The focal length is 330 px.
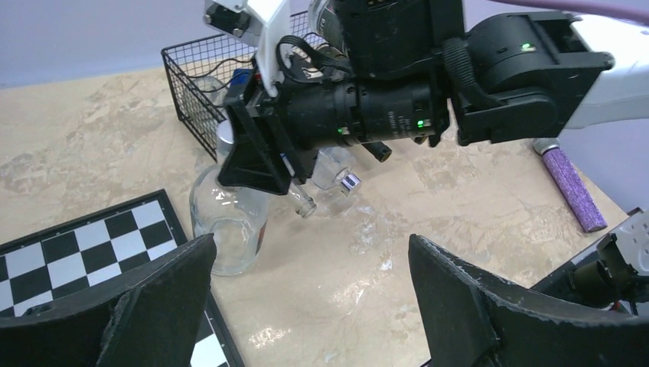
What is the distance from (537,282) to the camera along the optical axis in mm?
552

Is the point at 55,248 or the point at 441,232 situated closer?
the point at 55,248

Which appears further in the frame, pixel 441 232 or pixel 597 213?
pixel 597 213

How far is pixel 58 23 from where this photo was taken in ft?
1.846

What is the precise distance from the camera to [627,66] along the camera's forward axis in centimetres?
19.0

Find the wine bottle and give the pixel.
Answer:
(230, 225)

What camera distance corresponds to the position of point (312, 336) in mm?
438

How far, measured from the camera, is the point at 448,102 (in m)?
0.218

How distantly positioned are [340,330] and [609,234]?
429 mm

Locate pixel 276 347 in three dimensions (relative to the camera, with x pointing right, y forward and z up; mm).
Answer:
(-68, 422, -208)

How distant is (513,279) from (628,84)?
43.3 cm

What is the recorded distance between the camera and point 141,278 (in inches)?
3.57

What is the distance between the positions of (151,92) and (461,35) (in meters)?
0.619

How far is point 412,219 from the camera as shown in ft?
1.895

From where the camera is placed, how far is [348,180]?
519 millimetres

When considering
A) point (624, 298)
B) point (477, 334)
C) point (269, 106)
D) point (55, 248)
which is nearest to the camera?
point (477, 334)

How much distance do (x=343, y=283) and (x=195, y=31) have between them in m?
0.594

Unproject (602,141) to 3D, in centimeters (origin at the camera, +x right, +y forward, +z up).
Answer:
(59.4, 70.7, 9.7)
